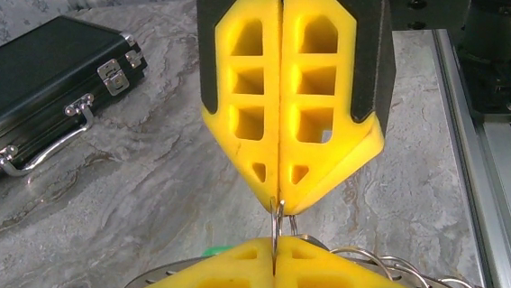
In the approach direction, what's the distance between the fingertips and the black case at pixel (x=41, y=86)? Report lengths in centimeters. 29.5
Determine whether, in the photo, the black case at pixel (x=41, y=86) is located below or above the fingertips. above
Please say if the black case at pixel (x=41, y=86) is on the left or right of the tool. left
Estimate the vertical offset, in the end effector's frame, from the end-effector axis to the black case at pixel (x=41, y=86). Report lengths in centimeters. down 5.6
